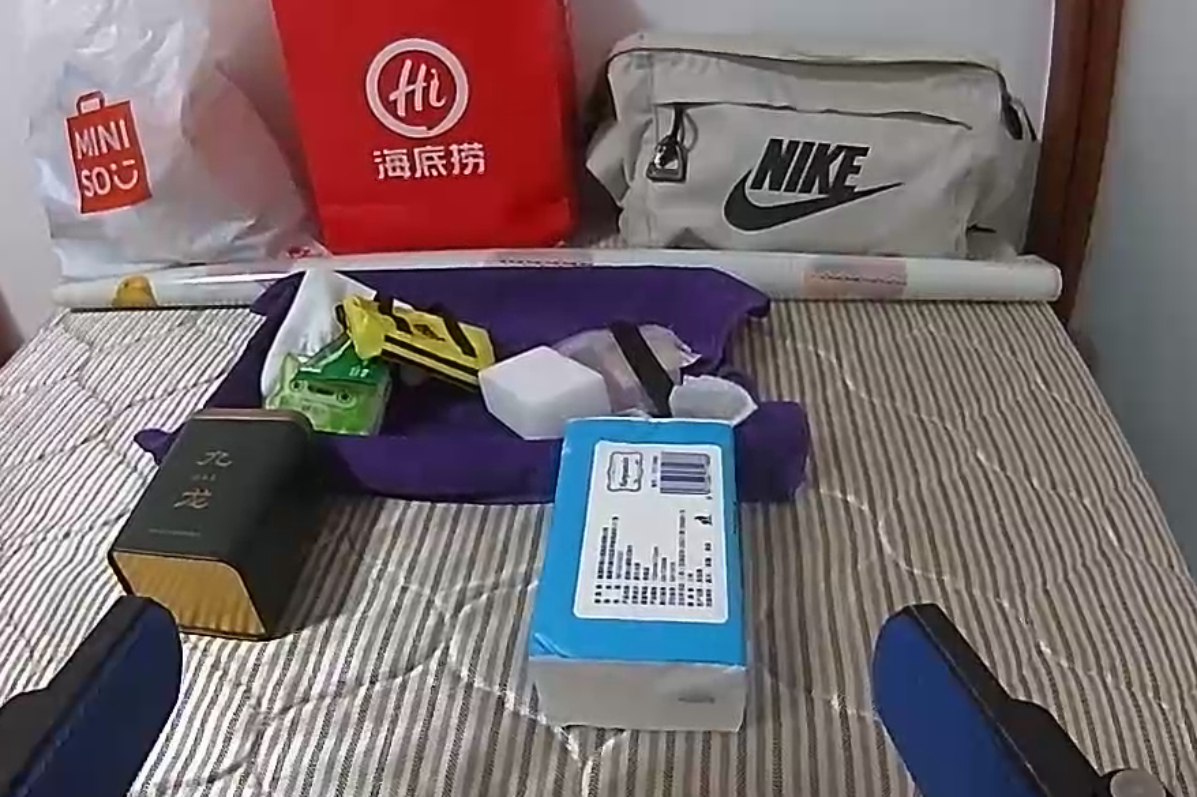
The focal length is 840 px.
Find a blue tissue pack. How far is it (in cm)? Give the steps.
Position in the image: (649, 567)
Edge pixels: (539, 574), (743, 574)
Apparent size = 743 - 539 = 204 px
Physical size ≈ 8.9 cm
Distance = focal length * physical size / apparent size = 840 * 8.9 / 204 = 36.6 cm
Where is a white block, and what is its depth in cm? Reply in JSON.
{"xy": [547, 393], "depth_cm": 48.1}
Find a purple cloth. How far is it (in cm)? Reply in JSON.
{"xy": [472, 458], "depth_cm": 46.9}
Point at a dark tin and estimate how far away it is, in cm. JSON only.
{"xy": [220, 519], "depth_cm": 39.6}
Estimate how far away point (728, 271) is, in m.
0.627
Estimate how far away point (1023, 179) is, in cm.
73.8
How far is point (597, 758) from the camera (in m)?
0.344
